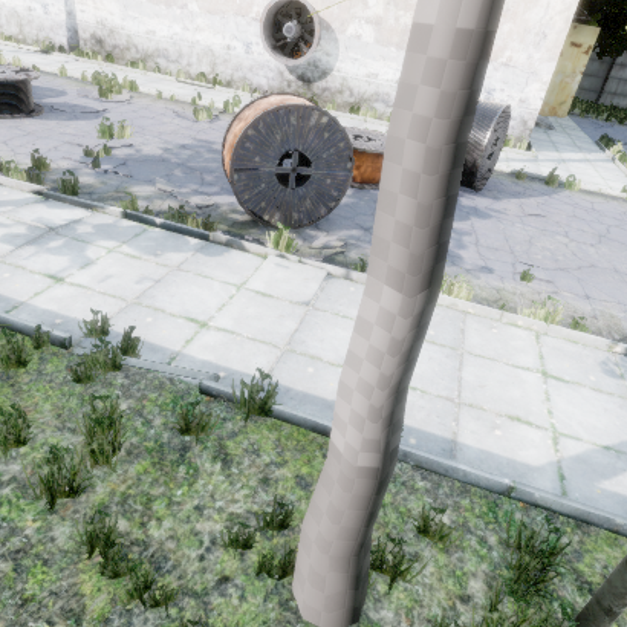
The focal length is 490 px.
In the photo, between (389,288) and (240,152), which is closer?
(389,288)

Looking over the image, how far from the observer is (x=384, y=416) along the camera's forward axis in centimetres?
243

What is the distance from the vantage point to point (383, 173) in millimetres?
1778

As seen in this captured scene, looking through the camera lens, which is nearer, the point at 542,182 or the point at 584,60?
the point at 542,182

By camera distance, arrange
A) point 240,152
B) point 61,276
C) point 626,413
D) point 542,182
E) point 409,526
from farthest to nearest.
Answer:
point 542,182
point 240,152
point 61,276
point 626,413
point 409,526

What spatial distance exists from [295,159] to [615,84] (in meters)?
36.6

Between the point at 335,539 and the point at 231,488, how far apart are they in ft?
4.44

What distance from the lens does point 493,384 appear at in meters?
5.64

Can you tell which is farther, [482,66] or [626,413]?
[626,413]

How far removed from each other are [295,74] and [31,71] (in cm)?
913

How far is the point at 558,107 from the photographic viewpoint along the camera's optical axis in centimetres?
2271

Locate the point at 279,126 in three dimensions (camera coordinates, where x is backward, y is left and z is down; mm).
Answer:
(-7442, 527, -2895)

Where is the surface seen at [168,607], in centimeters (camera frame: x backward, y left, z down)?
(-323, 93, 189)

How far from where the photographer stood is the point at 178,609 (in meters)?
3.23

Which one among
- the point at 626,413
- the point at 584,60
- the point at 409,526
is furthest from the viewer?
the point at 584,60

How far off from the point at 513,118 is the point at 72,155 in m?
14.1

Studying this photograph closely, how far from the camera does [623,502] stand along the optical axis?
14.7 ft

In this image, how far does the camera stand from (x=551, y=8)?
585 inches

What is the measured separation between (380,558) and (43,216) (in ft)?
22.5

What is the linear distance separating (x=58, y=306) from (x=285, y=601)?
13.7 ft

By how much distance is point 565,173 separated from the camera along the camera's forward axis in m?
15.1

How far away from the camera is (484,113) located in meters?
10.8

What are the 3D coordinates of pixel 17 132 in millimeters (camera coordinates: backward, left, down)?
(-10862, 6614, -4065)
